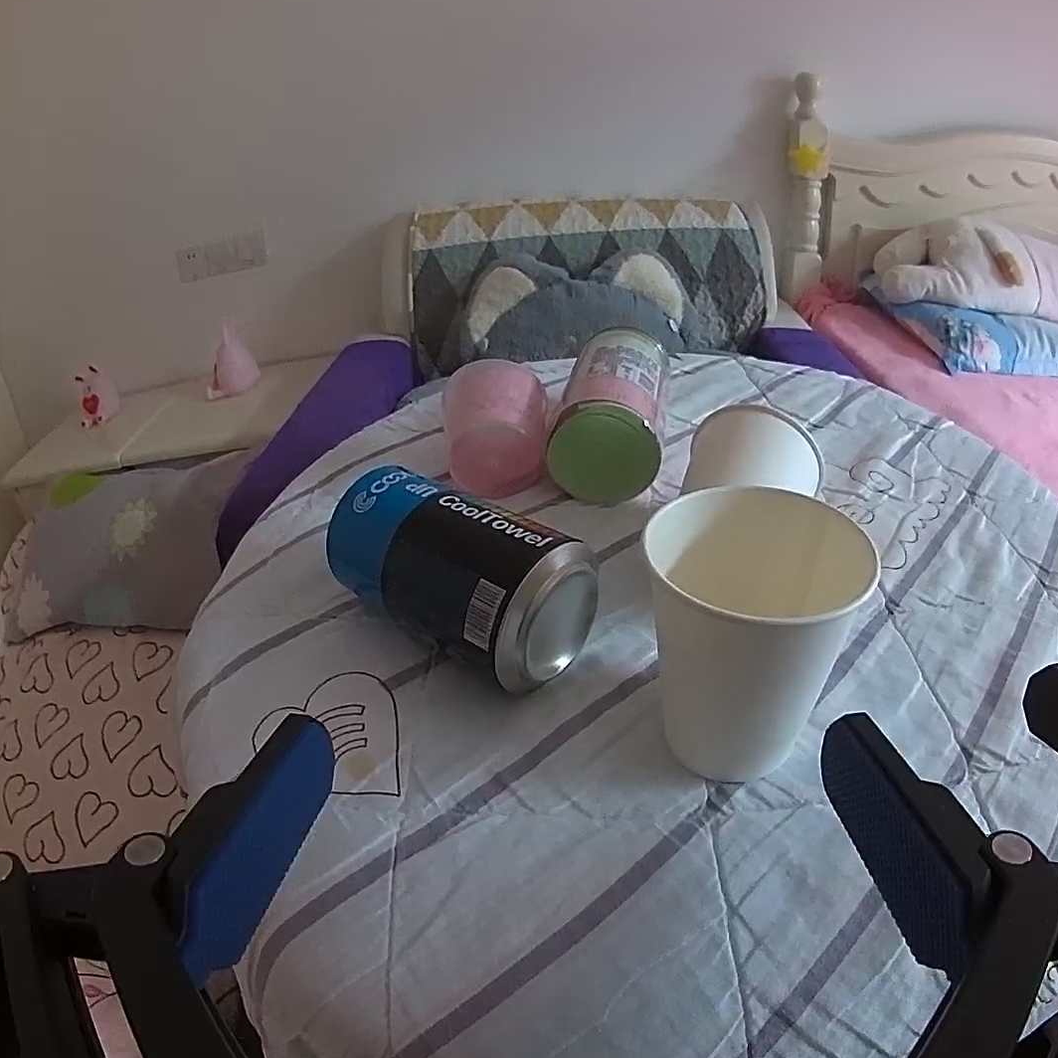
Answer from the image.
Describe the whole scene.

A round surface covered in a pale, striped quilted cloth holds a blue and black CoolTowel can lying on its side, a pink cup, a clear container with a green end, and two white cups. Two gripper fingers with blue inner pads reach in from the bottom of the view. Behind are a grey cushion with ears, a white ledge with small pink figurines, and a bed with a cream headboard and pink bedding.

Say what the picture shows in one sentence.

A gripper faces a cloth-covered round surface with cups, a can and a container on it, in a bedroom with cushions and a bed in the background.

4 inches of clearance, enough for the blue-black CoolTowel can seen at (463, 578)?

yes

